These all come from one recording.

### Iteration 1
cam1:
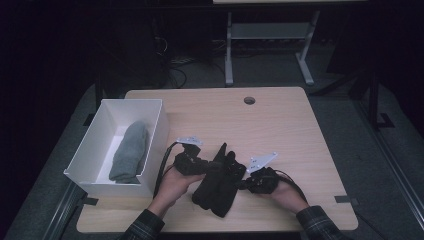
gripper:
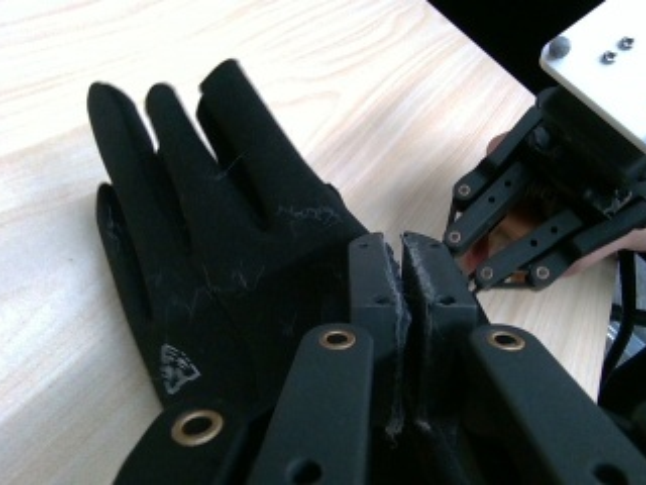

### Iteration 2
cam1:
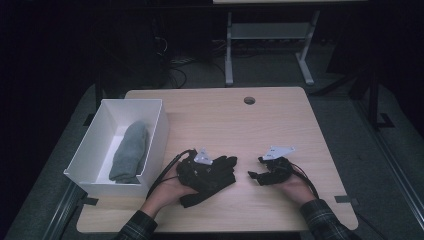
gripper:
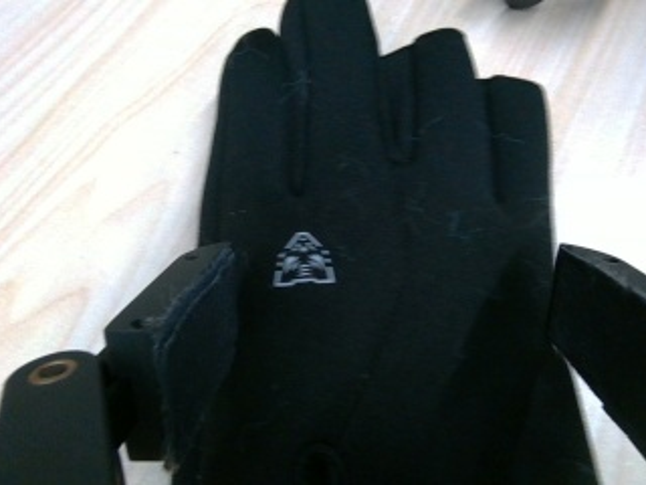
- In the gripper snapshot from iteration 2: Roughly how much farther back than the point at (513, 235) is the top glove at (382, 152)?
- The gap is 2.1 centimetres.

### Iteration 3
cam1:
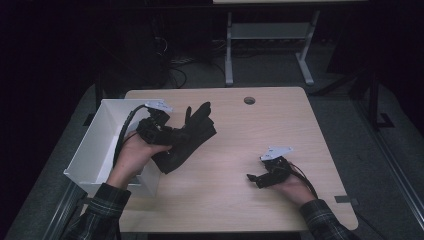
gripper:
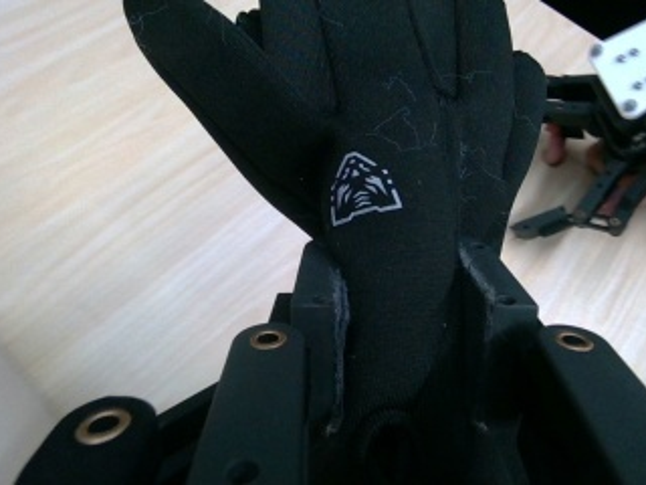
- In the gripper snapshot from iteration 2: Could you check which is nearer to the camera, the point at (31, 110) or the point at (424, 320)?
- Going with the point at (424, 320).
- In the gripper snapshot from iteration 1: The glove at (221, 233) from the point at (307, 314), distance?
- My estimate is 4.1 centimetres.
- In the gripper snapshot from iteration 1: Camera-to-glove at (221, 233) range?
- 14.5 centimetres from the camera.
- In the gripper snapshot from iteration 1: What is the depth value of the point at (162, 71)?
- Estimated at 23.8 centimetres.
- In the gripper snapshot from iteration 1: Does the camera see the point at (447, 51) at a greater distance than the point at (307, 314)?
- Yes
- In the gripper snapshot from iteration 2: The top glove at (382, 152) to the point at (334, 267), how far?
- ~4.3 centimetres
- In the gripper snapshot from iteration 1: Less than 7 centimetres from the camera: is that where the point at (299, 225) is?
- No
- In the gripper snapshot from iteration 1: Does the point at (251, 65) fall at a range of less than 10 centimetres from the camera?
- No
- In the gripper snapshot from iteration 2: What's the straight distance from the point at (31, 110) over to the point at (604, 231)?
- That's roughly 20.3 centimetres.
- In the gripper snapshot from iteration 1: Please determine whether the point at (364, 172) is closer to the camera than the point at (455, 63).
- Yes
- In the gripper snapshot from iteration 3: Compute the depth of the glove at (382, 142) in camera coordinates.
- It's 9.5 centimetres away.
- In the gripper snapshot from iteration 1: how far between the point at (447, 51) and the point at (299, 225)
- Looks like 31.9 centimetres.
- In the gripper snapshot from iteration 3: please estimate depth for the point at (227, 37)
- 9.5 centimetres, roughly.
